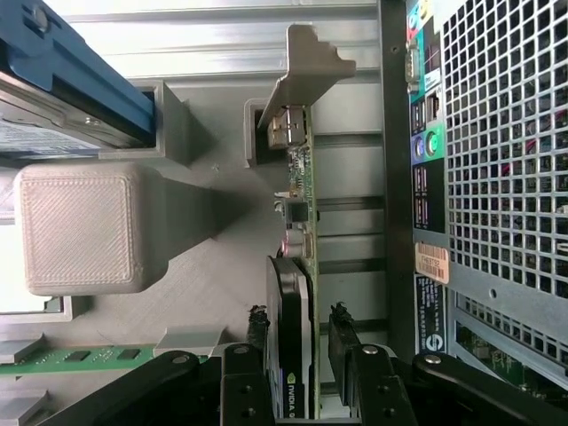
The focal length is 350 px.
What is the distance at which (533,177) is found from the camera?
111 mm

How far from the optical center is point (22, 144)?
6.27 inches

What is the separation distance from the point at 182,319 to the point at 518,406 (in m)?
0.18

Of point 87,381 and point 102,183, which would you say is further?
point 87,381

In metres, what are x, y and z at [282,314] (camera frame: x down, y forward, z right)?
(0.039, 0.140, 0.000)

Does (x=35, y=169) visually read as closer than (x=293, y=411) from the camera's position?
Yes

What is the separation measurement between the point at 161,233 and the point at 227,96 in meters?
0.15

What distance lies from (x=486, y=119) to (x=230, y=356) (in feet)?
0.41

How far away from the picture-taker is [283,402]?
0.467 feet

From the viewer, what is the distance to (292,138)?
0.14m

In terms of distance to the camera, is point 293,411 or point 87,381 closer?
point 293,411

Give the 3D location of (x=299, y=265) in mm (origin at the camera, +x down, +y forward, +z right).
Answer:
(21, 151, 7)

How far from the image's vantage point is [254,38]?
0.21 meters

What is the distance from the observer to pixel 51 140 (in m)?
0.15

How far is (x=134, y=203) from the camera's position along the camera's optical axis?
74 mm

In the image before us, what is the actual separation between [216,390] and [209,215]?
11.4 cm

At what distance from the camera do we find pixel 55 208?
73 mm

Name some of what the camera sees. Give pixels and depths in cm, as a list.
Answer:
- gpu (292, 303): 14.0 cm
